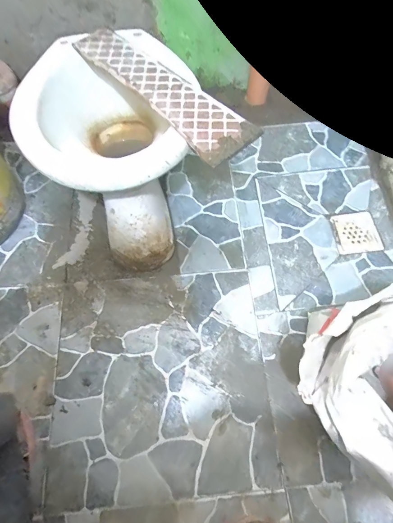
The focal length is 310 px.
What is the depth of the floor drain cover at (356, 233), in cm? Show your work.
Opposite edges: (330, 217), (383, 250)
Actual size ≈ 14.7 cm
Size in pixels = √((383 - 330)² + (250 - 217)²) = 62 px
Distance = focal length · actual size / size in pixels = 310 · 14.7 / 62 = 73.5 cm
